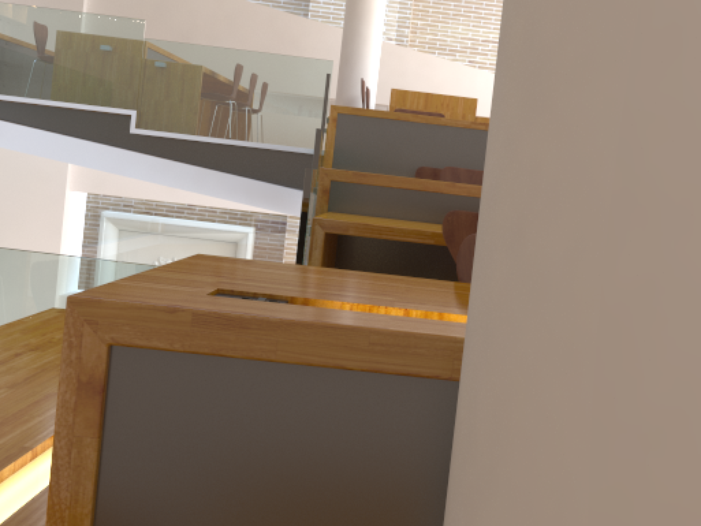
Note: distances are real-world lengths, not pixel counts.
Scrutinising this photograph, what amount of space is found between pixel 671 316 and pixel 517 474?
7.4 inches

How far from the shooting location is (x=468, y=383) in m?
1.05

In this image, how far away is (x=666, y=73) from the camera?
0.88 m

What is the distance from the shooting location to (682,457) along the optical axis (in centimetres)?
88

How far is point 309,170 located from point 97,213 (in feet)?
38.6

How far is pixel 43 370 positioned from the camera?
2953 millimetres

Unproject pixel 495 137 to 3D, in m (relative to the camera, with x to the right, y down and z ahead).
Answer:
(0.13, -0.11, 1.04)

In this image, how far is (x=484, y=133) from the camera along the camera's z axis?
25.7ft

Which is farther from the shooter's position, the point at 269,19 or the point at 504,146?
the point at 269,19

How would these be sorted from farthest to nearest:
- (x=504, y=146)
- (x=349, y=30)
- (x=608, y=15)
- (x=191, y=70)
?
(x=349, y=30) > (x=191, y=70) > (x=504, y=146) > (x=608, y=15)

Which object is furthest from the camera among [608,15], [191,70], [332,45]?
[332,45]

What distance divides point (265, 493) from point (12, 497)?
0.75 metres

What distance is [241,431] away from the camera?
137 centimetres

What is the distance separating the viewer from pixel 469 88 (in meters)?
14.8

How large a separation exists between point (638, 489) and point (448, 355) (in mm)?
458

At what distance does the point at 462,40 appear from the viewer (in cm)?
1497

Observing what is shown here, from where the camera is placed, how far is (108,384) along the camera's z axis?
1.37m

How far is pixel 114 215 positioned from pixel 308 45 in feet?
10.5

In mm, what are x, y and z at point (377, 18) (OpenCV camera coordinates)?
(296, -2614, 12986)

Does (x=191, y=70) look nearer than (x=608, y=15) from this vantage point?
No

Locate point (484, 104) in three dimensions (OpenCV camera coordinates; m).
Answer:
(1.64, -1.94, 14.77)

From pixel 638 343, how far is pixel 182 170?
9.84 m

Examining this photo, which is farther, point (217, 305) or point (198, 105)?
point (198, 105)
